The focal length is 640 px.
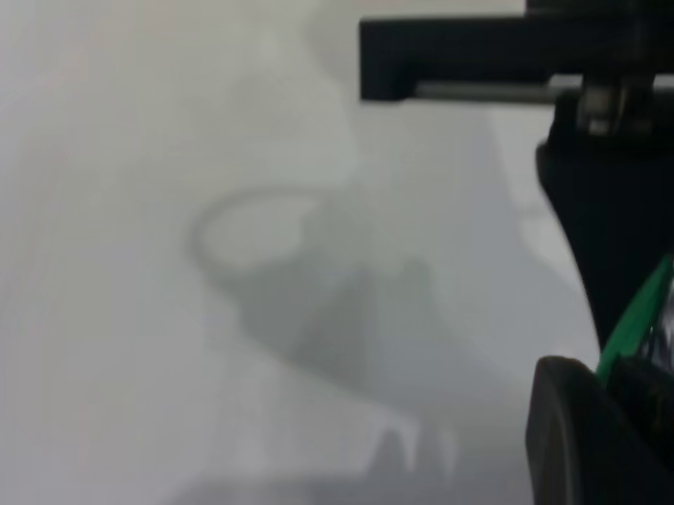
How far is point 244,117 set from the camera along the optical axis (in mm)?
264

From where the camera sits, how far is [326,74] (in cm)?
27.5

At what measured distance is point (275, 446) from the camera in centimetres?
21.6

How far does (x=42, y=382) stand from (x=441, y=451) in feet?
0.444

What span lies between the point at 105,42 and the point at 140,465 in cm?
17.3

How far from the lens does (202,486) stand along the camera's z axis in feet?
0.687

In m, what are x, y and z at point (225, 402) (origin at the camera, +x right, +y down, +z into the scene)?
(-0.040, 0.048, 0.219)

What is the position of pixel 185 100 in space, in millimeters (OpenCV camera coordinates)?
(-65, -65, 265)

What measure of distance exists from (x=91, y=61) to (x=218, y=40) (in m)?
0.053

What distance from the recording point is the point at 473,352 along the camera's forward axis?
232 mm

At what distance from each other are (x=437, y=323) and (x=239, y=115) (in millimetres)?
117

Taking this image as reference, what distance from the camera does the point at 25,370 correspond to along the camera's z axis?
0.218 metres

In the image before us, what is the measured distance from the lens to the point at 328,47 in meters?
0.281

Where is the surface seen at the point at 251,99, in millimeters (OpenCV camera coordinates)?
(-38, -67, 268)

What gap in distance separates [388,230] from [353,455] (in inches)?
3.32

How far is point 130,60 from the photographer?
0.270 meters

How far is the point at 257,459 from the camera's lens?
0.702ft

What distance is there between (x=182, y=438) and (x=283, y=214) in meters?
0.089
